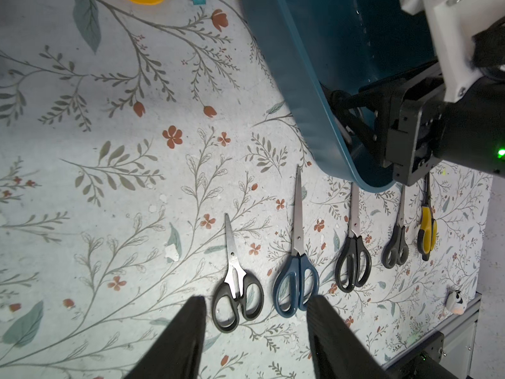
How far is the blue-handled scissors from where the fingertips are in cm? 16.0 cm.
